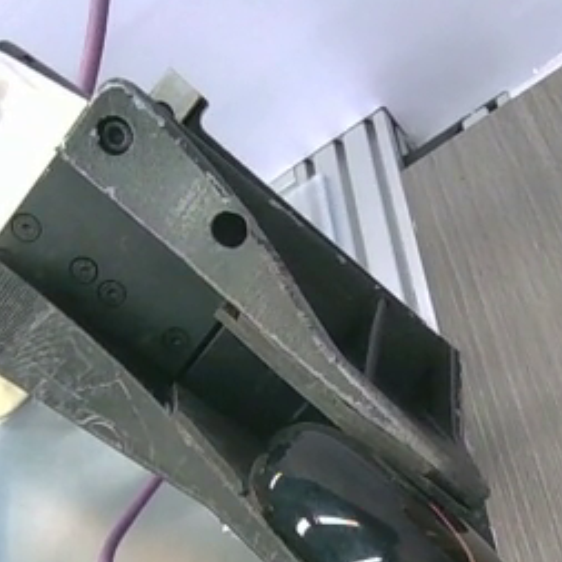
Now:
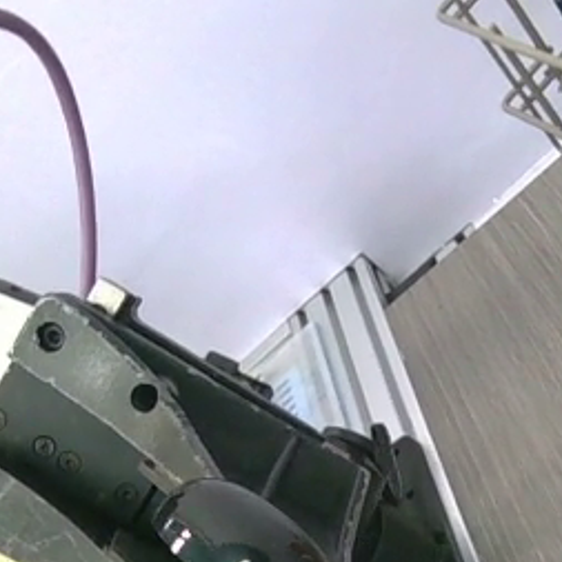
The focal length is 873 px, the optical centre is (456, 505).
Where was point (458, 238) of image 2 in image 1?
[490, 106]
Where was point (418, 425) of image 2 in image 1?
[423, 303]
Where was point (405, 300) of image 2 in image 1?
[424, 166]
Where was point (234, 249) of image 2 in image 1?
[246, 79]
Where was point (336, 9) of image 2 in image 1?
out of view
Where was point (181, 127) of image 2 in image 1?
out of view
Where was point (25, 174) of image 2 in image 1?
out of view
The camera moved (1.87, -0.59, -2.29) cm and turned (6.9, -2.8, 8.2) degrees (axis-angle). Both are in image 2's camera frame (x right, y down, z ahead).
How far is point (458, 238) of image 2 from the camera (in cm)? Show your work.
Same point in image 1: (490, 106)
Lens distortion: small
Corrected for the turn = (490, 106) rotated by (-6.9, 2.8, -8.2) degrees = (483, 223)
Parallax in x = 483 - 458 = 25 px
Pixels from centre = 483 - 456 = 27 px
Depth = (focal length * move right - pixels from centre * move ahead) / parallax = (873 * 1.87 - 27 * (-2.29)) / 25 = (1632.51 - (-61.83)) / 25 = 1694.34 / 25 = 67.8 cm
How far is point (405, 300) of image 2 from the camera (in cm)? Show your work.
Same point in image 1: (424, 166)
Lens distortion: small
Corrected for the turn = (424, 166) rotated by (-6.9, 2.8, -8.2) degrees = (428, 287)
Parallax in x = 428 - 405 = 23 px
Pixels from centre = 428 - 456 = -28 px
Depth = (focal length * move right - pixels from centre * move ahead) / parallax = (873 * 1.87 - (-28) * (-2.29)) / 23 = (1632.51 - 64.12) / 23 = 1568.39 / 23 = 68.2 cm
